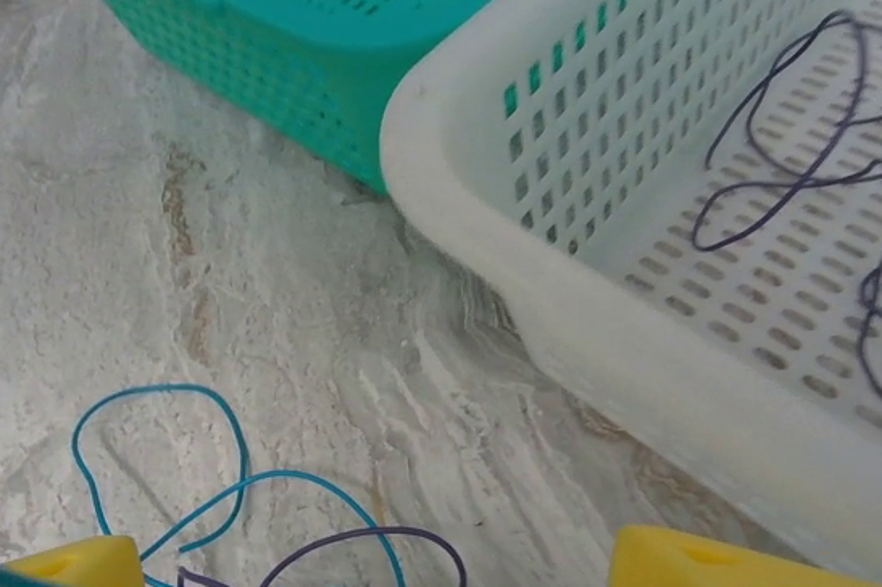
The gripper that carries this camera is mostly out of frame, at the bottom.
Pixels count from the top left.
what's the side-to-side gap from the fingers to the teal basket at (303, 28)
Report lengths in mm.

17mm left

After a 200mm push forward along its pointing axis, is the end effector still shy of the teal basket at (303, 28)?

no

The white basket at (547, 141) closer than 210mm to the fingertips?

yes

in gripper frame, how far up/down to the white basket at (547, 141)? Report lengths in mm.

43mm up

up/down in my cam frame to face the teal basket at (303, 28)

up

